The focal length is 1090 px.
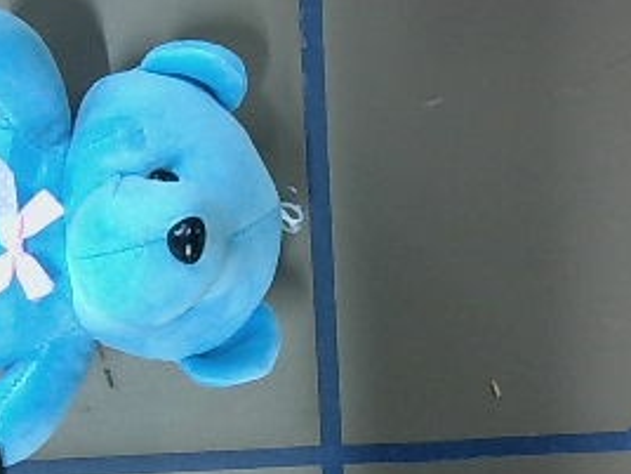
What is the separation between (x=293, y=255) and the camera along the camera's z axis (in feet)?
1.581

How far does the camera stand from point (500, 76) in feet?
1.541

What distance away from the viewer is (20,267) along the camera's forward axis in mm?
421

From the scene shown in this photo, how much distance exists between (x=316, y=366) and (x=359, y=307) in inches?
1.30

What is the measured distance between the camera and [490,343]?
49.3 centimetres

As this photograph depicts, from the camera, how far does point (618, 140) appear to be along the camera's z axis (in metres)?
0.477

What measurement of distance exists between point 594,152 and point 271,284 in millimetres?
151

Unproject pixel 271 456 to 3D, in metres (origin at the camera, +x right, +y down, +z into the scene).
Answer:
(-0.020, 0.100, 0.501)

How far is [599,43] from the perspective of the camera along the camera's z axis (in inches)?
18.43

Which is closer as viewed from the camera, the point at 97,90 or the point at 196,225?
the point at 196,225

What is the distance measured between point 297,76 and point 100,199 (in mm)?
110

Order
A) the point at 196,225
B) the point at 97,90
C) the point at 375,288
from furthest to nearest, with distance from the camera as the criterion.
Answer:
the point at 375,288
the point at 97,90
the point at 196,225

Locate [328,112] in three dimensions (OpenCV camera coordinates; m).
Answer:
(0.005, -0.054, 0.470)

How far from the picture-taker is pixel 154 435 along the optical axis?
1.631 feet

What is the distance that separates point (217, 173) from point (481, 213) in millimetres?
127

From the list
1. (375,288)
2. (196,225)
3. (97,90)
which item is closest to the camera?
(196,225)

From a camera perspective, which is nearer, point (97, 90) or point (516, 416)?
point (97, 90)

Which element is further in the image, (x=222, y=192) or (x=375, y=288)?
(x=375, y=288)

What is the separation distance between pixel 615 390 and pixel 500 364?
0.173 feet

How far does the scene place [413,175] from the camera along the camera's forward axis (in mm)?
477

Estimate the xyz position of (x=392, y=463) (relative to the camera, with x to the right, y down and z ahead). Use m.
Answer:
(0.034, 0.103, 0.503)

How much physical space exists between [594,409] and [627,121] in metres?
0.129

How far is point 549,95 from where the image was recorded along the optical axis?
0.472 metres
